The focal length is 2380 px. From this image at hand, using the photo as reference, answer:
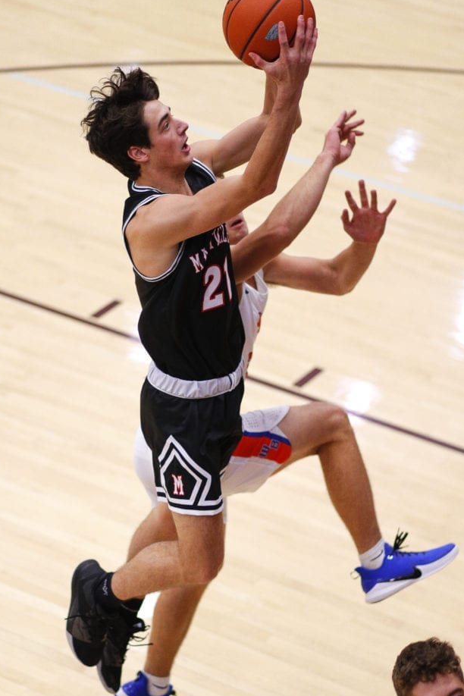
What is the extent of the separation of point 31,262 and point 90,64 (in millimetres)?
6598

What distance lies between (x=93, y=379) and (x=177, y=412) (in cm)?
531

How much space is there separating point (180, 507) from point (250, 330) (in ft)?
3.62

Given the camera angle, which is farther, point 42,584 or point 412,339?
point 412,339

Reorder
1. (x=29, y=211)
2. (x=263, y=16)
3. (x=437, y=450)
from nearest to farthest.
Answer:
(x=263, y=16) → (x=437, y=450) → (x=29, y=211)

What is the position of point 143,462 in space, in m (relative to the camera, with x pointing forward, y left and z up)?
(9.38, 0.35, -0.45)

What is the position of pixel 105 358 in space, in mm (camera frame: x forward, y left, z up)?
(14288, 762, -61)

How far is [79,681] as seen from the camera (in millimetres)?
10077

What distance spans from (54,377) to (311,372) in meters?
1.54

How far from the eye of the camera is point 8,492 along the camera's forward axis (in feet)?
39.6

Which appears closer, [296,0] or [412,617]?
[296,0]

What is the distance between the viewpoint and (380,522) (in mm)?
11973

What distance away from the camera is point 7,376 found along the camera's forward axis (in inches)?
544

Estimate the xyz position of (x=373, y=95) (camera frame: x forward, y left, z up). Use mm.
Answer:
(21671, -1285, 2292)

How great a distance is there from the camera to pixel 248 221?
1707cm

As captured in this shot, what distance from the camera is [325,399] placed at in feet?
45.0

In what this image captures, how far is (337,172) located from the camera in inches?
741

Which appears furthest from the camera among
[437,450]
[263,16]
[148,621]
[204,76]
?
[204,76]

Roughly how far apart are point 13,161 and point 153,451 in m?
9.97

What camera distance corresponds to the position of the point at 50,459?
1260 cm

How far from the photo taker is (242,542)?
38.3ft

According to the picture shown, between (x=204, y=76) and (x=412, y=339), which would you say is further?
(x=204, y=76)

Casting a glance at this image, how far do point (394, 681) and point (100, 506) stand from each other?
4460 mm
